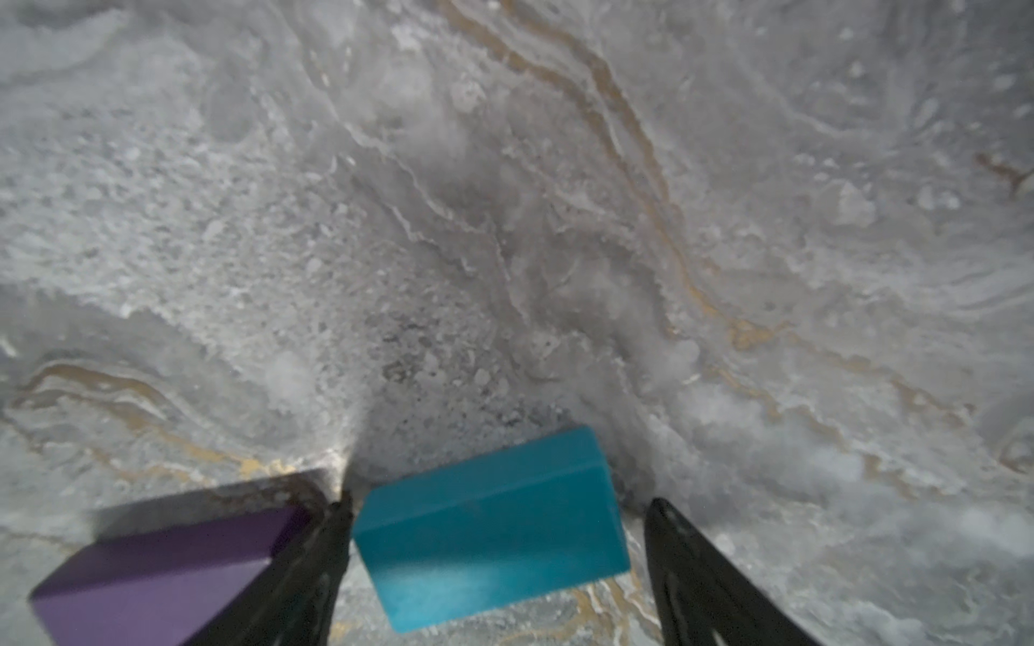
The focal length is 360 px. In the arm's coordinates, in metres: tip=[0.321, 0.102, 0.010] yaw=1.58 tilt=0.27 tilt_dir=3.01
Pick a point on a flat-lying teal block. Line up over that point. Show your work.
Flat-lying teal block: pixel (493, 530)
Going straight down, the gripper lands at: (504, 522)
Gap right in the picture: about -0.004 m
Gap up in the picture: about 0.007 m (measured parallel to the ground, though from here the point appears below the landing spot)
Picture right, in the arm's axes = (cos(yaw), sin(yaw)) = (cos(1.58), sin(1.58)) = (-0.009, 1.000)
Picture up, in the arm's axes = (-sin(yaw), cos(yaw)) = (-1.000, -0.009)
Move = gap right * picture right + gap up * picture up = -0.004 * (-0.009, 1.000) + 0.007 * (-1.000, -0.009) = (-0.007, -0.004) m
Goal = tip + move = (0.321, 0.102) + (-0.007, -0.004) = (0.314, 0.098) m
Length of the move = sqrt((-0.007)^2 + (-0.004)^2) = 0.008 m
Already lined up (within 0.02 m)? 0.008 < 0.02, so yes
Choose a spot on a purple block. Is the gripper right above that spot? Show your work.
Purple block: pixel (138, 590)
Going straight down, the gripper lands at: (504, 522)
Gap right in the picture: about -0.087 m
Gap up in the picture: about -0.008 m
Picture right, in the arm's axes = (cos(yaw), sin(yaw)) = (cos(1.58), sin(1.58)) = (-0.009, 1.000)
Picture up, in the arm's axes = (-sin(yaw), cos(yaw)) = (-1.000, -0.009)
Move = gap right * picture right + gap up * picture up = -0.087 * (-0.009, 1.000) + (-0.008) * (-1.000, -0.009) = (0.009, -0.087) m
Goal = tip + move = (0.321, 0.102) + (0.009, -0.087) = (0.330, 0.015) m
Length of the move = sqrt(0.009^2 + (-0.087)^2) = 0.087 m
Lined up (within 0.02 m)? 0.087 >= 0.02, so no
